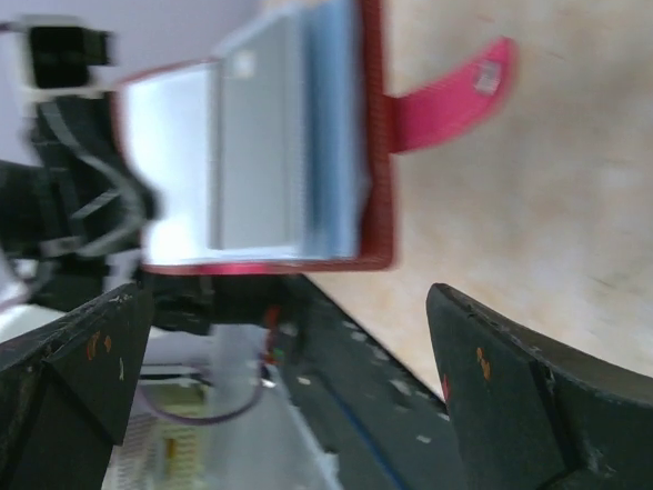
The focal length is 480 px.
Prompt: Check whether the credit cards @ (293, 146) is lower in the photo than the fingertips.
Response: No.

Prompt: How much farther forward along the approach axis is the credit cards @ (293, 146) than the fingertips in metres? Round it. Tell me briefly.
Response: 0.06 metres in the pointing direction.

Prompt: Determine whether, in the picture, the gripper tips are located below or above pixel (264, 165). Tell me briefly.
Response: The gripper tips appear below pixel (264, 165) in the picture.

